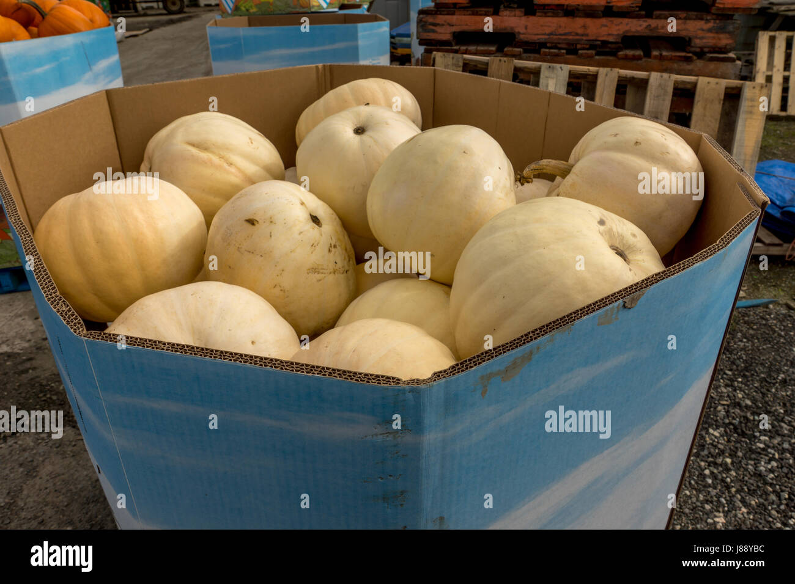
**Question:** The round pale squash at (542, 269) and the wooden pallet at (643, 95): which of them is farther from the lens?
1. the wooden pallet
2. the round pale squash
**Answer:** 1

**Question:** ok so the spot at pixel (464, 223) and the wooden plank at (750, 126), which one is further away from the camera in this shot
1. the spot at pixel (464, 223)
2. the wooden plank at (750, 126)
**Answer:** 2

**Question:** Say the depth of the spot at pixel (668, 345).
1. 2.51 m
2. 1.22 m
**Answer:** 2

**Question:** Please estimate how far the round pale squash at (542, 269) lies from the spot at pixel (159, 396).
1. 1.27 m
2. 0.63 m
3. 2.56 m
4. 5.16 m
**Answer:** 2

